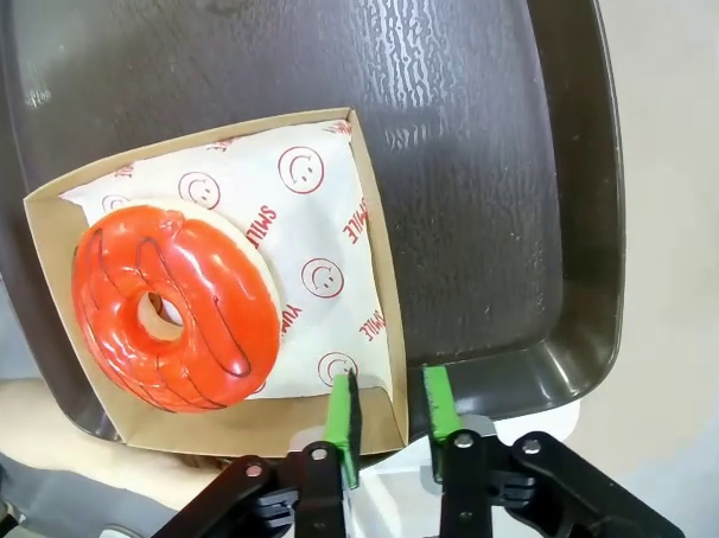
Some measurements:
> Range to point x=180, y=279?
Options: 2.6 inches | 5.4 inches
5.4 inches
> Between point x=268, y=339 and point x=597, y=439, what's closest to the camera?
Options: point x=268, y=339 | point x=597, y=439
point x=268, y=339
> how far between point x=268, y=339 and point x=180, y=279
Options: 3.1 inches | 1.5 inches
1.5 inches
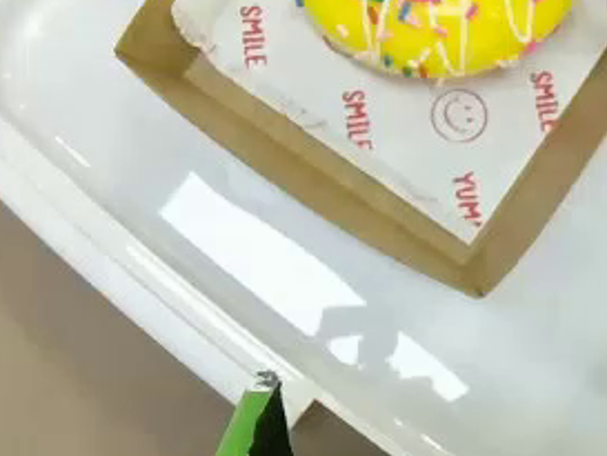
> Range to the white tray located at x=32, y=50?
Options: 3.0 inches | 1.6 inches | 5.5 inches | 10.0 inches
10.0 inches
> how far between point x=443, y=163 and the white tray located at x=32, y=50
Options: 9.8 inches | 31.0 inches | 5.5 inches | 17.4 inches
5.5 inches
